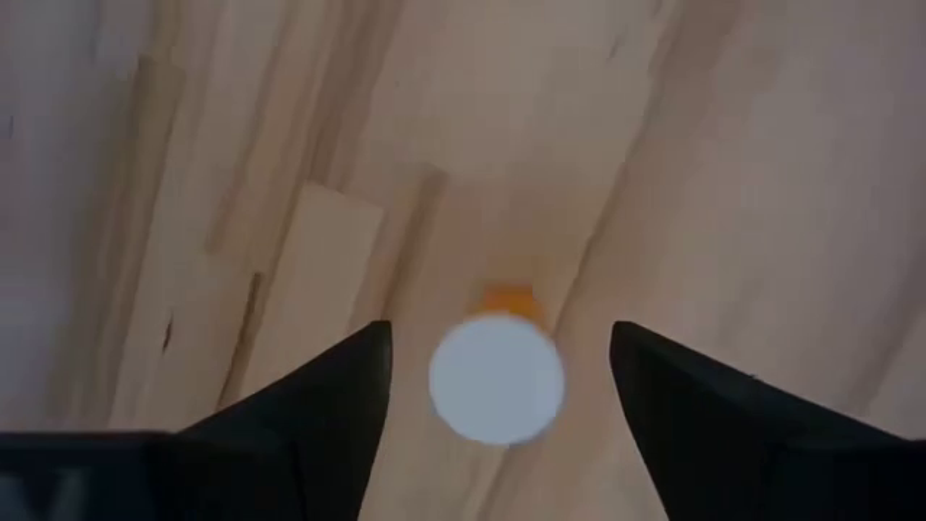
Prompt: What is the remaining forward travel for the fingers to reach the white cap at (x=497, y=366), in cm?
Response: 3.7

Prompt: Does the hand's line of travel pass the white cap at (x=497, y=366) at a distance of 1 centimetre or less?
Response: no

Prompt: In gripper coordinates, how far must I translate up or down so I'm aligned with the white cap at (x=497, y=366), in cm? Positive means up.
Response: -2.9

